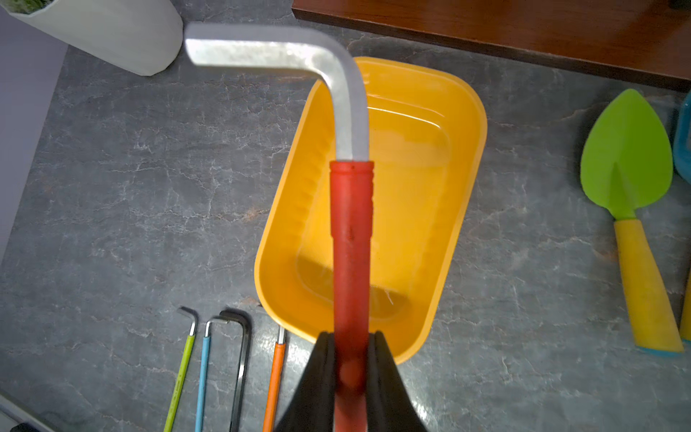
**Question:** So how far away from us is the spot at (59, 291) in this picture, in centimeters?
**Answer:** I'd say 36 cm.

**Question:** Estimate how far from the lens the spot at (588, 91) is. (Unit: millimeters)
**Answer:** It's 245 mm away.

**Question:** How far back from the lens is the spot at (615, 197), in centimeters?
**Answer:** I'd estimate 23 cm.

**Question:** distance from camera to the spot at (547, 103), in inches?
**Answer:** It's about 10 in away.

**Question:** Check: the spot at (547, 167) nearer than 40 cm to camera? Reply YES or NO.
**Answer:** YES

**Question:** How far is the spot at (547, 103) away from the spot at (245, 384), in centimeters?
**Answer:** roughly 44 cm

